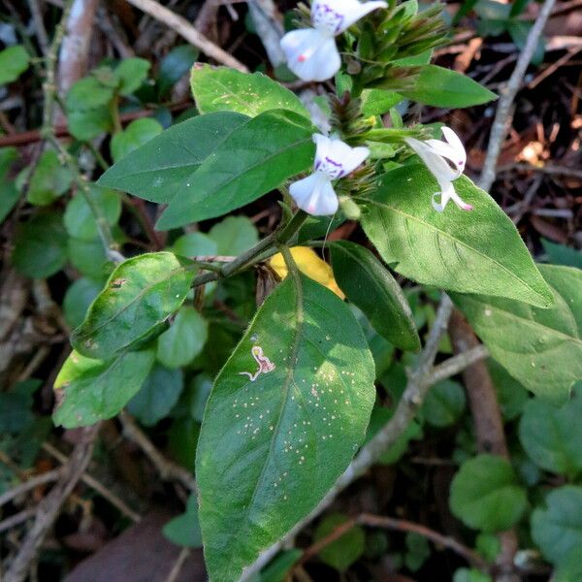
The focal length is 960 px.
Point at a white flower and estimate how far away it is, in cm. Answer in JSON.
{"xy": [443, 165], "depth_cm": 22.2}
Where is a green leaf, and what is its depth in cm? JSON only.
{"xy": [280, 424], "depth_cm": 23.3}
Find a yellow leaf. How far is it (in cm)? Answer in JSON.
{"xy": [307, 268], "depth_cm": 31.7}
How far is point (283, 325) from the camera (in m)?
0.247
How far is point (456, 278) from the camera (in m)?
0.229
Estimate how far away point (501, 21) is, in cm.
44.8
